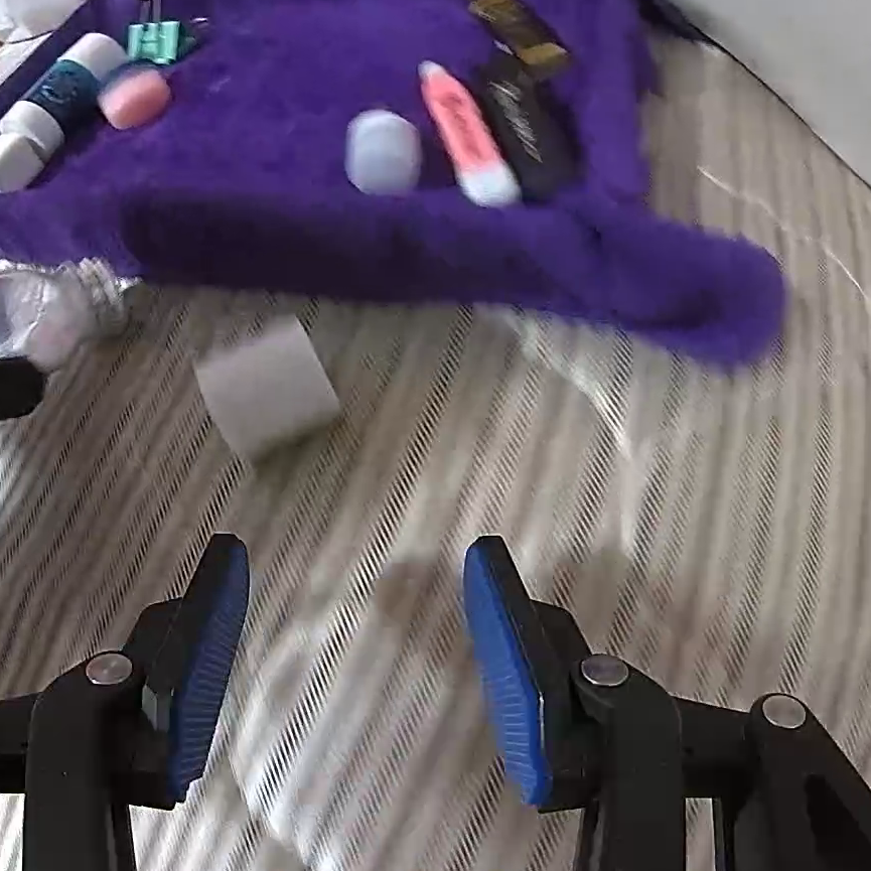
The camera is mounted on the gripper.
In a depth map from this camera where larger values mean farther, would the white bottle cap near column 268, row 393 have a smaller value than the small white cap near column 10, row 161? yes
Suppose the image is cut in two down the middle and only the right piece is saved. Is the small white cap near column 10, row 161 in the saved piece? no
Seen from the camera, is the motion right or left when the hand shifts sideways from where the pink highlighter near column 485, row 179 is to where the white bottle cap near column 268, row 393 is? left
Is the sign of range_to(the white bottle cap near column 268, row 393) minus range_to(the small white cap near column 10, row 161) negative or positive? negative
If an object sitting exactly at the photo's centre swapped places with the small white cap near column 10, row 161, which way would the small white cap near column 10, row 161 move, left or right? right
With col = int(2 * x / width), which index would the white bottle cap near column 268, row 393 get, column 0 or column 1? column 0
